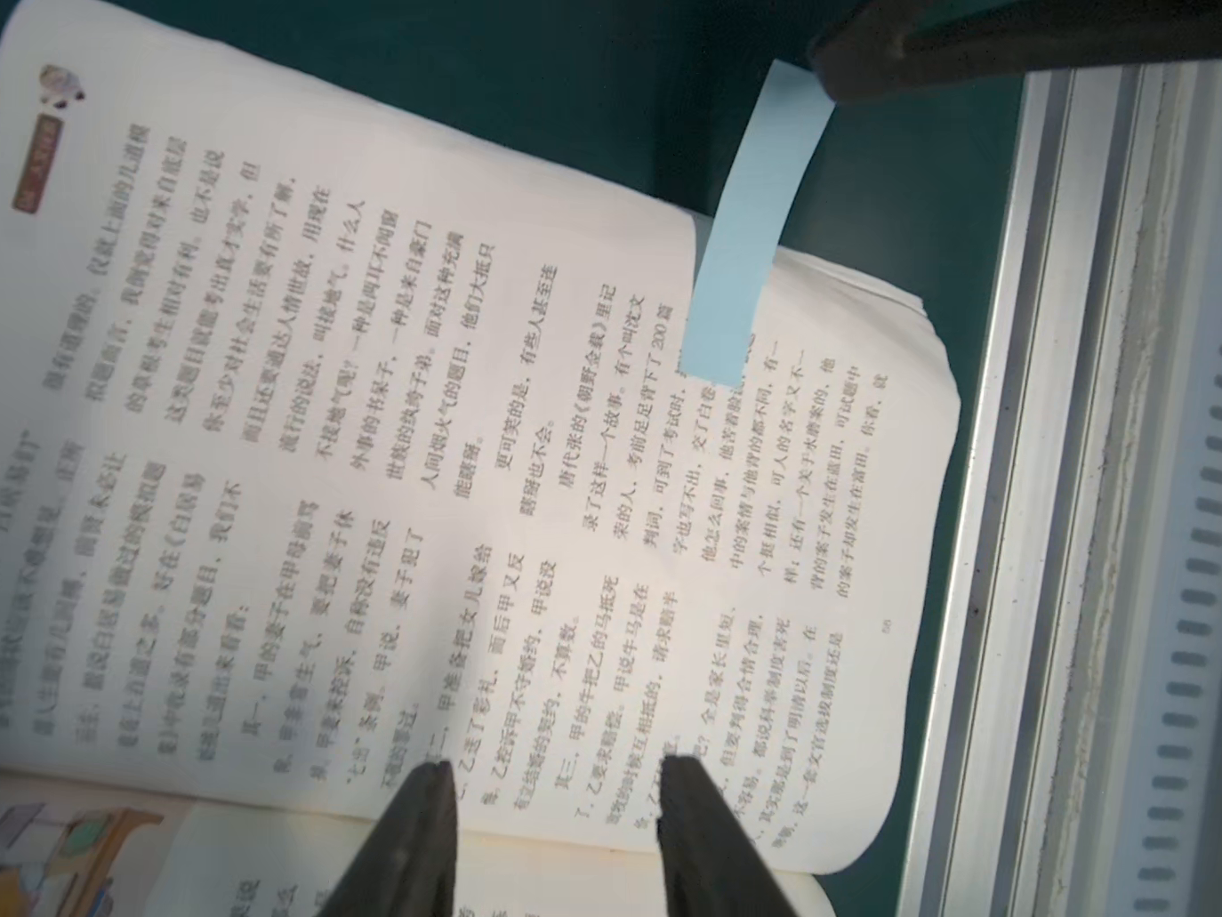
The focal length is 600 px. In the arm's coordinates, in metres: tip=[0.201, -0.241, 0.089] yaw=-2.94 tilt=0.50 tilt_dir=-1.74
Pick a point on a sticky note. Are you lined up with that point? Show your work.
Sticky note: at (721, 315)
Spot straight below the gripper: (518, 610)
Error right in the image ≈ 0.057 m
Error up in the image ≈ 0.072 m
Image right, in the arm's axes = (cos(yaw), sin(yaw)) = (cos(-2.94), sin(-2.94)) = (-0.980, -0.200)
Image up, in the arm's axes = (-sin(yaw), cos(yaw)) = (0.200, -0.980)
Move = error right × image right + error up × image up = 0.057 × (-0.980, -0.200) + 0.072 × (0.200, -0.980) = (-0.041, -0.082) m
Goal = tip + move = (0.201, -0.241) + (-0.041, -0.082) = (0.160, -0.323) m
Length of the move = √((-0.041)² + (-0.082)²) = 0.092 m
Lined up (within 0.02 m)? 0.092 ≥ 0.02, so no
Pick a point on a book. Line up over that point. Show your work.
Book: at (288, 501)
Spot straight below the gripper: (518, 610)
Error right in the image ≈ -0.056 m
Error up in the image ≈ 0.028 m
Image right, in the arm's axes = (cos(yaw), sin(yaw)) = (cos(-2.94), sin(-2.94)) = (-0.980, -0.200)
Image up, in the arm's axes = (-sin(yaw), cos(yaw)) = (0.200, -0.980)
Move = error right × image right + error up × image up = -0.056 × (-0.980, -0.200) + 0.028 × (0.200, -0.980) = (0.060, -0.016) m
Goal = tip + move = (0.201, -0.241) + (0.060, -0.016) = (0.261, -0.257) m
Length of the move = √(0.060² + (-0.016)²) = 0.062 m
Lined up before the move (within 0.02 m)? 0.062 ≥ 0.02, so no
